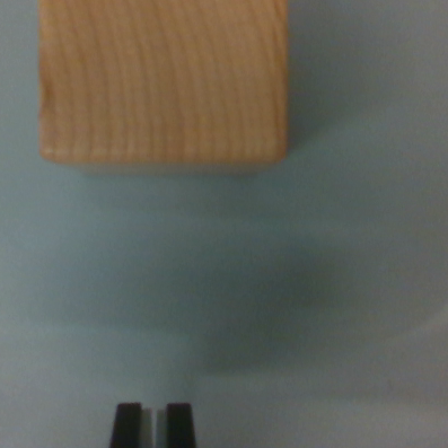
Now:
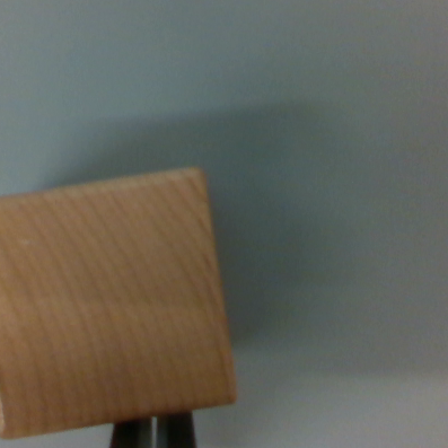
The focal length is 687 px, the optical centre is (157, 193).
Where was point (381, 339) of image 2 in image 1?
[426, 46]
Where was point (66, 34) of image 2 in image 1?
out of view
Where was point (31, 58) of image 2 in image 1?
out of view
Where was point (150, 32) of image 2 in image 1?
out of view
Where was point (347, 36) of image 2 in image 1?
out of view
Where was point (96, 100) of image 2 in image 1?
out of view
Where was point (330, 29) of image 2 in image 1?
out of view
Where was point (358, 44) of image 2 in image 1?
out of view
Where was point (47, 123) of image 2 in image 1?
out of view
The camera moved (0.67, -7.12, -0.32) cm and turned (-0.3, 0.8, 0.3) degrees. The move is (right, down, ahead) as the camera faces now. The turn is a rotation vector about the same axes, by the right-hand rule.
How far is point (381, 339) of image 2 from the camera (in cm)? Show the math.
Same point in image 1: (426, 46)
Lens distortion: small
Corrected for the turn = (426, 46) rotated by (0.3, -0.8, -0.3) degrees = (415, 42)
Disparity in y = 42 − 339 = -297 px
Pixels from centre = 42 − 193 = -151 px
Depth = (focal length × move down − pixels from centre × move ahead) / disparity = (687 × (-7.12) − (-151) × (-0.32)) / (-297) = (-4891.44 − 48.32) / (-297) = -4939.76 / (-297) = 16.6 cm
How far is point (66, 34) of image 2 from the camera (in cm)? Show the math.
Same point in image 1: out of view, so can't triangulate
Depth by eye ≈ 17.0 cm
